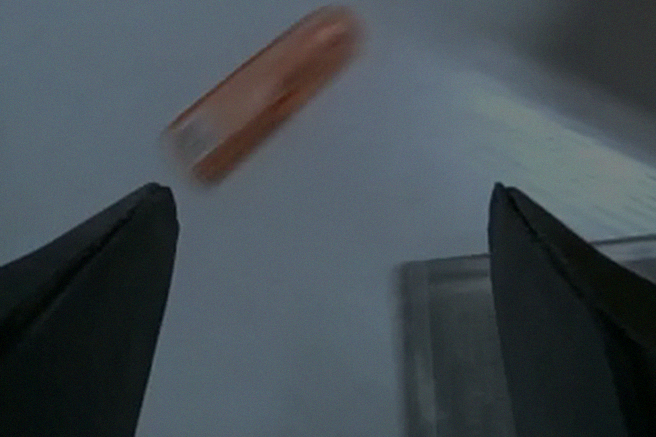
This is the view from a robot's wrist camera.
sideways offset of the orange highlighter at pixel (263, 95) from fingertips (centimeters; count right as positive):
-3.3
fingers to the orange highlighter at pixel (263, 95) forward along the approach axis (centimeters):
11.4
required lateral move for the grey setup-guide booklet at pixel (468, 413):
right
